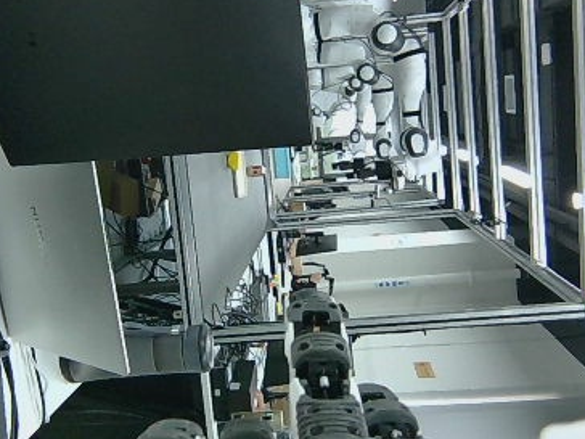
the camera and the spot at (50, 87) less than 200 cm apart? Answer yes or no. Yes.
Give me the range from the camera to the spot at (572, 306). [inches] Maybe 73.6 in.
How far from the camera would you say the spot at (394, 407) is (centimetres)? 20.4 cm.
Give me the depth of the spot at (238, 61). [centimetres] Depth: 68.2 cm.
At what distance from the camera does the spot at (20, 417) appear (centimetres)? Approximately 92.6 cm.
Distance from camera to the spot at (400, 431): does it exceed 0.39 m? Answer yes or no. No.
